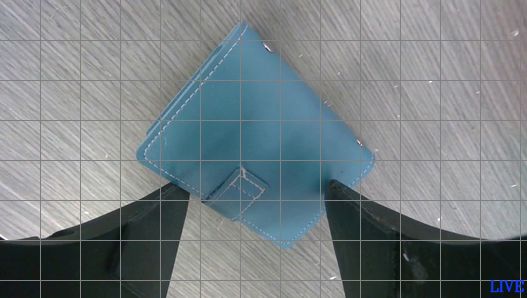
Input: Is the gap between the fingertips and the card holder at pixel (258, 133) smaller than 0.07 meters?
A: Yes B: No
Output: A: Yes
